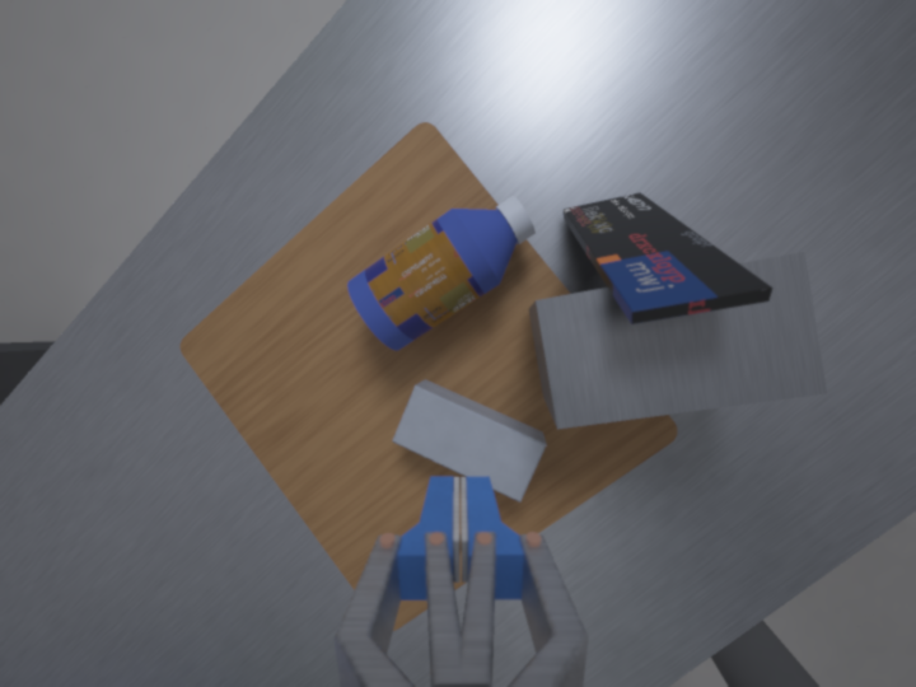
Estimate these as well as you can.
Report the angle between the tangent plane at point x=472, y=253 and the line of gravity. 73°
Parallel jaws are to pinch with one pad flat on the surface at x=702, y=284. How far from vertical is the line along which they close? 56°
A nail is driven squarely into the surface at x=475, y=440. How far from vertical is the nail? 0°
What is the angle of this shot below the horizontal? 82°
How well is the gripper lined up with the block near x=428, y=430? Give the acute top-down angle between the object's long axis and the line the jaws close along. 23°
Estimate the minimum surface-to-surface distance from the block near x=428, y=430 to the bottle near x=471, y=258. 2.8 centimetres
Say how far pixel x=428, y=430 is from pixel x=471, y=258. 12.5 centimetres
